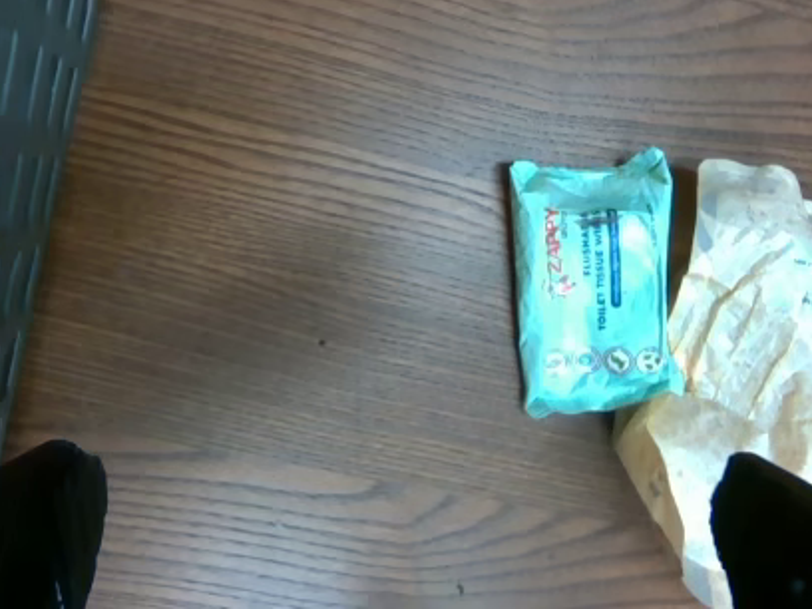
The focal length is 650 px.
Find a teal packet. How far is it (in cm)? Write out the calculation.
Location: (592, 213)
Edge pixels: (590, 169), (604, 408)
Size in pixels = sqrt((604 - 590)^2 + (408 - 169)^2) = 239 px
Real size: about 11.8 cm
Distance = focal length * real size / size in pixels = 650 * 11.8 / 239 = 32.1 cm
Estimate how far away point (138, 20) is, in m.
0.300
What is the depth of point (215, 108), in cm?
30.7
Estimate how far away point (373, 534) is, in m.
0.335
